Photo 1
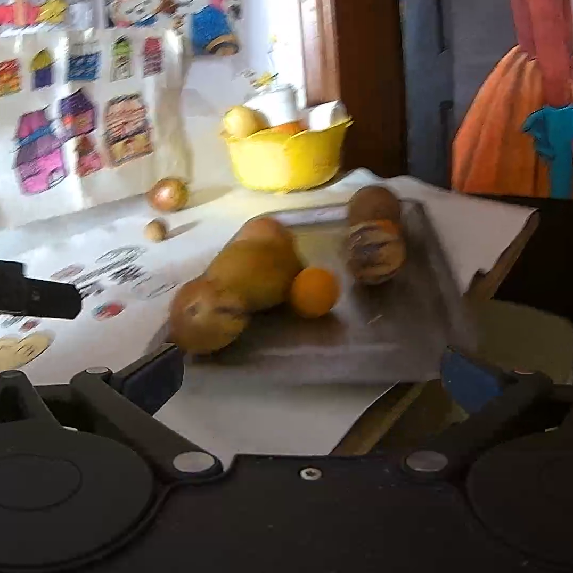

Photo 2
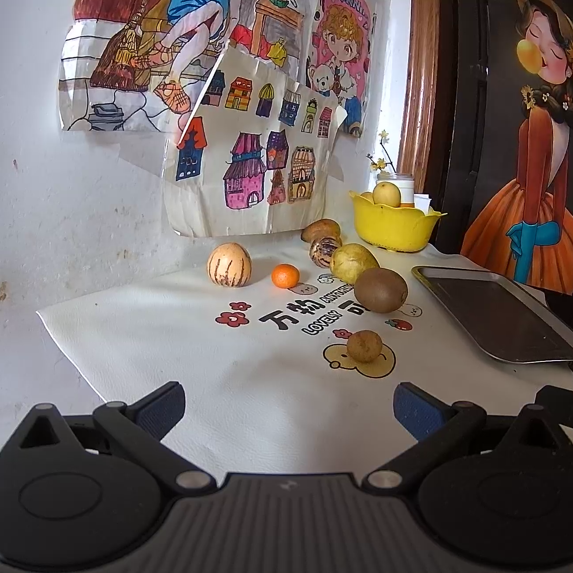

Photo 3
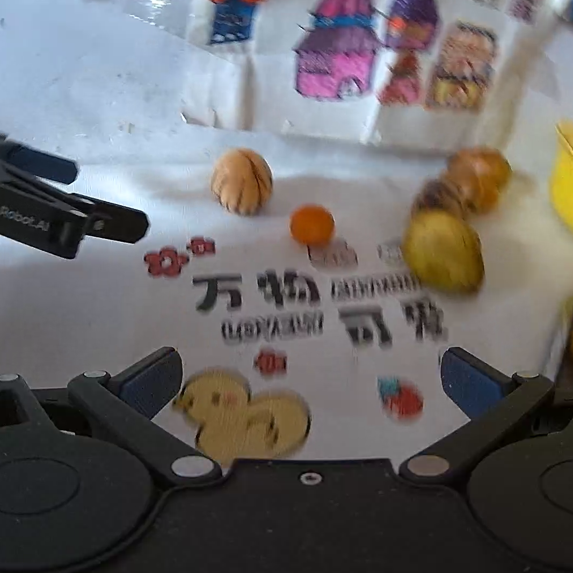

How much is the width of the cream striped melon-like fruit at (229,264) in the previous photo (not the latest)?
Something like 5.2 centimeters.

